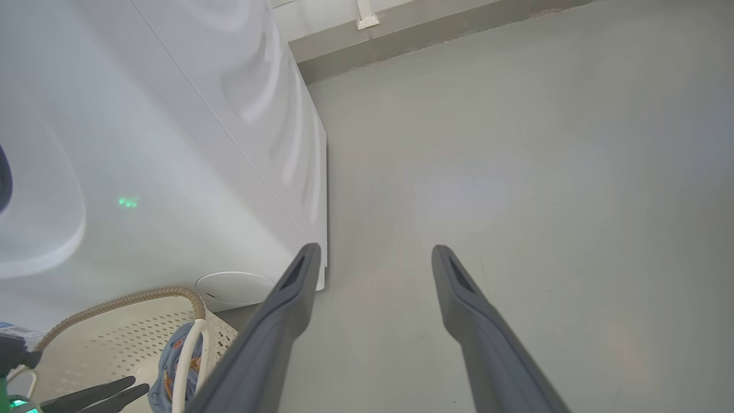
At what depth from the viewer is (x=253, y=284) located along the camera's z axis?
0.35 meters

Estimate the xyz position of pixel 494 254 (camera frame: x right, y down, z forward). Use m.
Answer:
(0.166, 0.065, 0.364)

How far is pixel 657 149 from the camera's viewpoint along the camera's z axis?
15.33 inches

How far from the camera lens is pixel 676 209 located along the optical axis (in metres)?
0.33

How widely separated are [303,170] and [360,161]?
174 mm

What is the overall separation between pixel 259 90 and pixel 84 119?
18.6 cm

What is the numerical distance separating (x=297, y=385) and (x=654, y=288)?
1.351 feet

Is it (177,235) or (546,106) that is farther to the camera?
(546,106)

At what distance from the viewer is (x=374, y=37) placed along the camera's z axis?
2.473 feet

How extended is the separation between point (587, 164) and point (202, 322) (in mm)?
550

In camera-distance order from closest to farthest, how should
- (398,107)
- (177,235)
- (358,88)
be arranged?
(177,235) < (398,107) < (358,88)

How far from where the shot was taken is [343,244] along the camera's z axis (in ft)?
1.47

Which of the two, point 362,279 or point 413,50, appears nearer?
point 362,279

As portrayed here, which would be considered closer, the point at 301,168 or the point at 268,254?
the point at 268,254

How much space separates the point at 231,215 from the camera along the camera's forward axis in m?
0.26

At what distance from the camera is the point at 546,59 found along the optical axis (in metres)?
0.62

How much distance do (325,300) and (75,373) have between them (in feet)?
1.18

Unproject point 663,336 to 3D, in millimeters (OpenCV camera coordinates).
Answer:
(287, 128, 256)

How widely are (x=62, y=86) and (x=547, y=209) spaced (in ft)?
1.63

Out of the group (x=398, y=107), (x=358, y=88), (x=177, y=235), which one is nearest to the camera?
(x=177, y=235)

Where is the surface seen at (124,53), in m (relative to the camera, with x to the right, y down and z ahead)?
(-0.144, -0.090, 0.158)

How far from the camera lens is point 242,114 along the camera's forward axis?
0.28 m

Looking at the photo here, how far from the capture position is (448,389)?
0.28 meters
